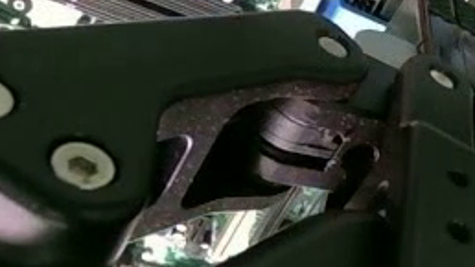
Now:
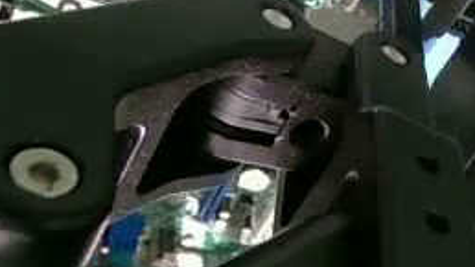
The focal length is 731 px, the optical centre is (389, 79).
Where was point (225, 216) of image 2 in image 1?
[182, 229]
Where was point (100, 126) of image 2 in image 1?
on the gripper
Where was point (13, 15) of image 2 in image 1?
out of view
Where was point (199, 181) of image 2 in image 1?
on the gripper
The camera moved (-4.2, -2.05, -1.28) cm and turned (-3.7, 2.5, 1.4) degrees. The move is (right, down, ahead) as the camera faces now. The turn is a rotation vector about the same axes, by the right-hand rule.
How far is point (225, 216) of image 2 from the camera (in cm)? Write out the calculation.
Same point in image 1: (182, 229)
Lens distortion: small
With the camera's turn undone = (182, 229) rotated by (3.7, -2.5, -1.4) degrees = (153, 187)
Shift in x = 153 - 225 = -72 px
Pixels from centre = 153 - 389 = -236 px
Depth = (focal length × move right - pixels from centre × move ahead) / shift = (731 × (-4.2) - (-236) × (-1.28)) / (-72) = (-3070.2 - 302.08) / (-72) = -3372.28 / (-72) = 46.8 cm
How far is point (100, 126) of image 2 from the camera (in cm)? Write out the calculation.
Same point in image 1: it moves with the camera, so can't triangulate
Depth by eye ≈ 7.5 cm
